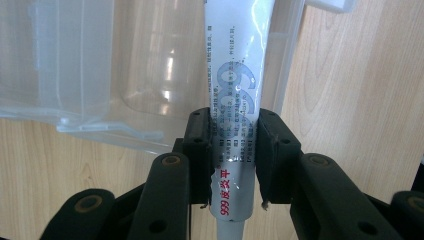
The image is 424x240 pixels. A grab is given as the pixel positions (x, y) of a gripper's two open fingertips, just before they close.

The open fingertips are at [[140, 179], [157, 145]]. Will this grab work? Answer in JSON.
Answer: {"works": false, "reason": "misses"}

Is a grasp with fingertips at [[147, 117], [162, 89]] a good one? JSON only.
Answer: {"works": false, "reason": "misses"}

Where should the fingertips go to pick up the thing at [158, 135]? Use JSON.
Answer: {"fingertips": [[150, 119], [161, 146]]}

